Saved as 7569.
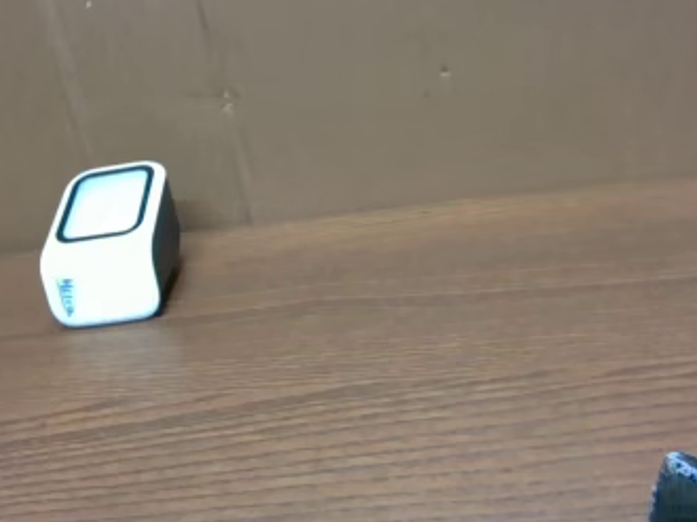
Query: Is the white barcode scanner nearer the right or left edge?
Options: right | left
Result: left
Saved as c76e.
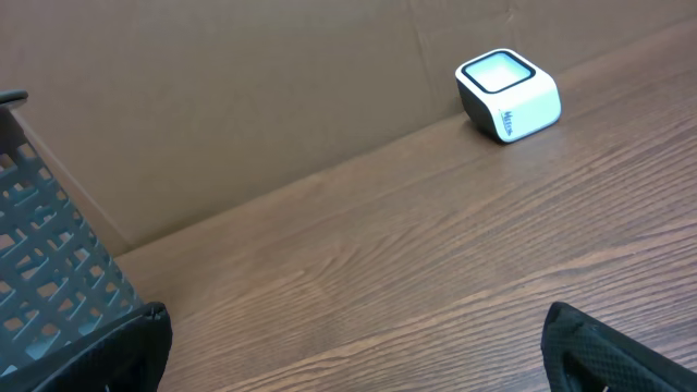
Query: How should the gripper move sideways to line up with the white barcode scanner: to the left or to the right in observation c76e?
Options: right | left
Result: right
